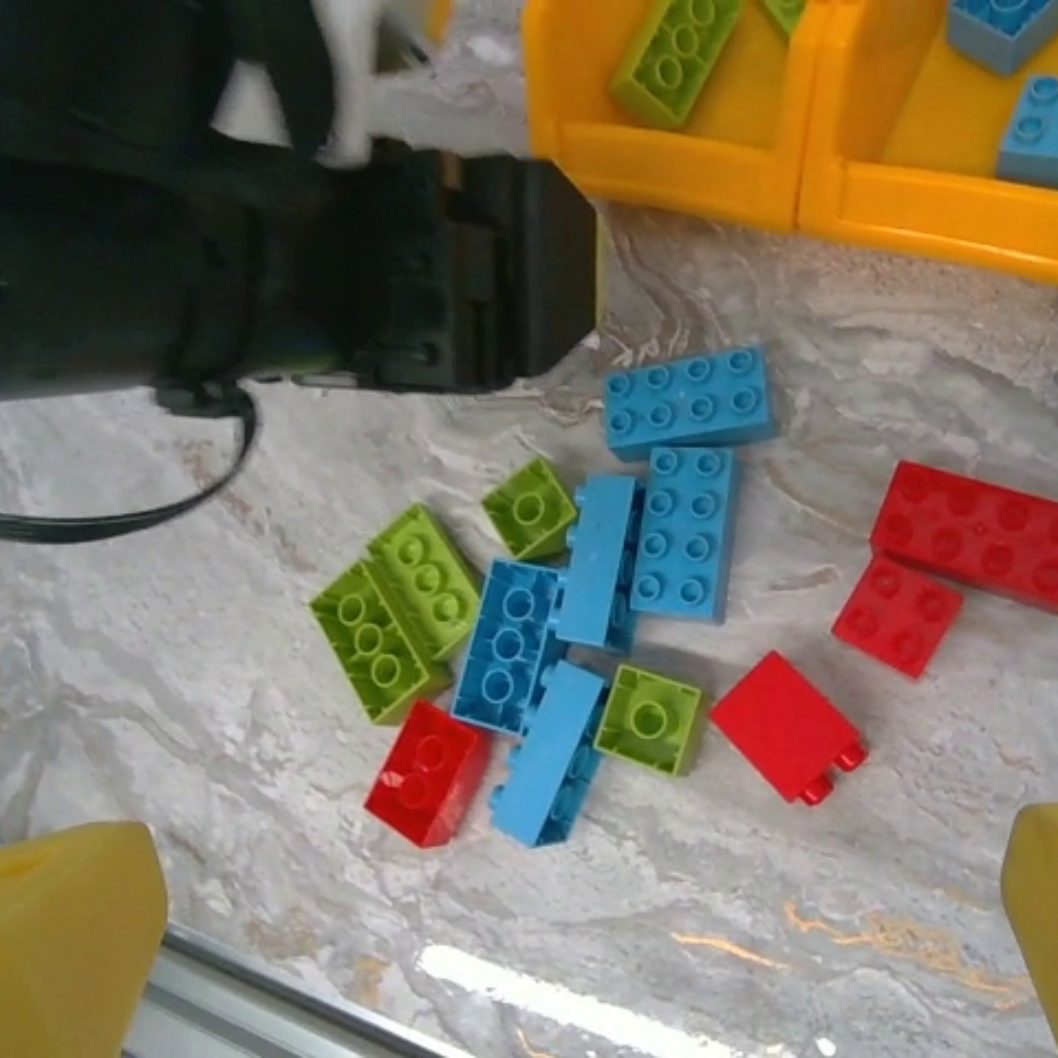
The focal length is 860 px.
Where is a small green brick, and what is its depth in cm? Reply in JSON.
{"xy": [651, 726], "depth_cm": 30.8}
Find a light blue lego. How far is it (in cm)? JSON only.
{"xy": [554, 765], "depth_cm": 30.0}
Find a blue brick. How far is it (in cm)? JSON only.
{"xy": [706, 397], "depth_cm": 32.3}
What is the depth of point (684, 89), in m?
0.375
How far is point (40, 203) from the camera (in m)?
0.142
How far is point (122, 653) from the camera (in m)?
0.431
